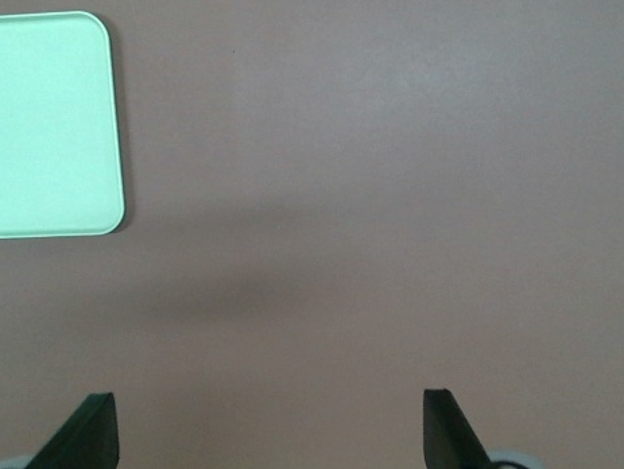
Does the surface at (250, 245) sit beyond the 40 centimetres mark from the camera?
Yes.
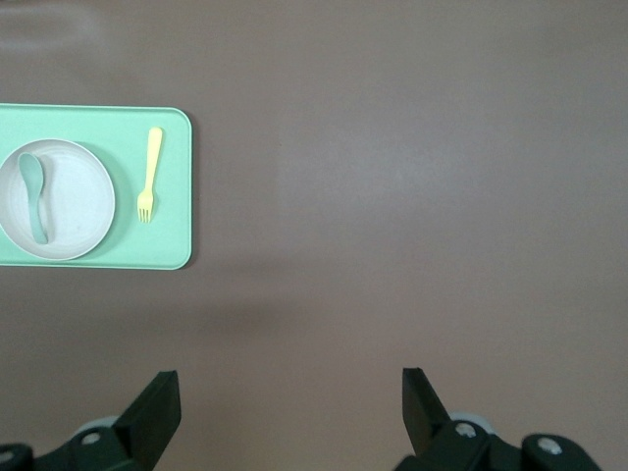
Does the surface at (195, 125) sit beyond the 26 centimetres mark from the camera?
Yes.
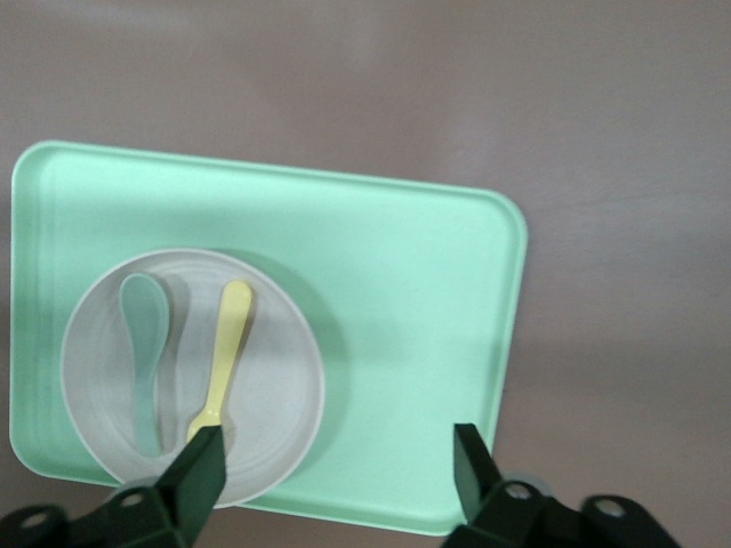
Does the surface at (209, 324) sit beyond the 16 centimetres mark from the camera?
Yes.
